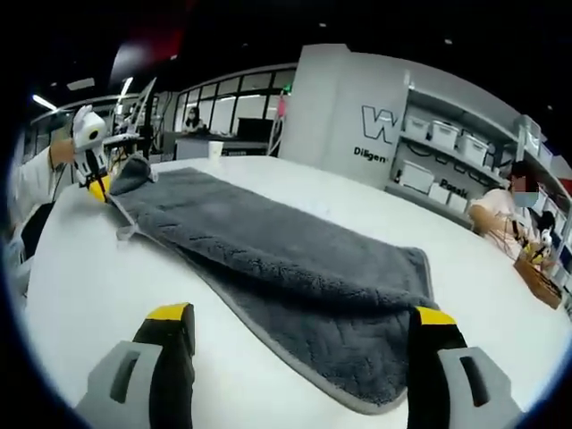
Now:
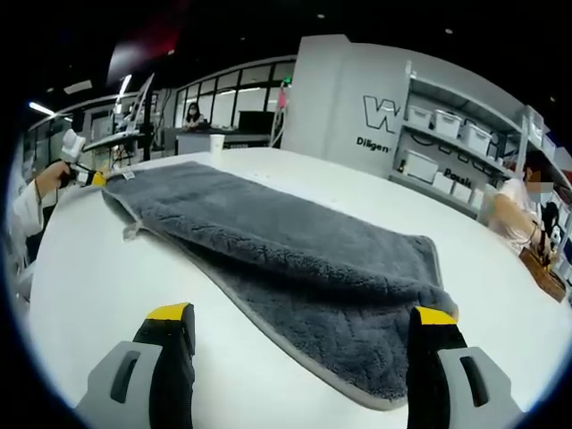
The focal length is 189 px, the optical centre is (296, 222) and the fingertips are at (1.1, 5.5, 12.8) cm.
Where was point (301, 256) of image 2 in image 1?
[295, 270]
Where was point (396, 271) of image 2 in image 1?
[387, 283]
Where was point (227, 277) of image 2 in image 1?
[225, 285]
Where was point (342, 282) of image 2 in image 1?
[335, 294]
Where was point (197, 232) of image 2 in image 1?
[195, 242]
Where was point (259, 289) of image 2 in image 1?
[255, 298]
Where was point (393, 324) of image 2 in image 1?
[383, 333]
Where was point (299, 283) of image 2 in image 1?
[294, 294]
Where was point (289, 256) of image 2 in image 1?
[283, 270]
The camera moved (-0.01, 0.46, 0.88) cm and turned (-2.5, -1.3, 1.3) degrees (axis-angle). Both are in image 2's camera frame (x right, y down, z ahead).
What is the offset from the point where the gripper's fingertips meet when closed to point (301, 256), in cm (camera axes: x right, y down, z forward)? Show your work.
Match in image 1: (295, 270)
Lens distortion: small
Corrected for the turn = (295, 270) rotated by (2.5, 1.3, -1.3) degrees = (300, 261)
Parallax in y = 261 - 256 = 5 px, too small to triangulate
Depth ~ 16.3 cm
Right of the camera = (x - centre x) * depth / focal length = (301 - 296) * 16.3 / 189 = 0.4 cm
Down from the camera = (y - centre y) * depth / focal length = (256 - 222) * 16.3 / 189 = 2.9 cm
Offset = (right, down, depth) - fingertips = (0.4, 2.9, 16.3) - (1.1, 5.5, 12.8) = (-0.7, -2.6, 3.5) cm
Would the fingertips close on that exact spot? no
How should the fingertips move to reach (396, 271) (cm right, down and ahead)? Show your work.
Match in image 1: (387, 283)
Lens distortion: too large to triangulate
Depth ~ 21.7 cm
Right of the camera ~ 13.0 cm
Down from the camera ~ 6.3 cm
Offset = (right, down, depth) - fingertips = (13.0, 6.3, 21.7) - (1.1, 5.5, 12.8) = (11.9, 0.8, 8.9) cm
Would the fingertips close on that exact spot? no
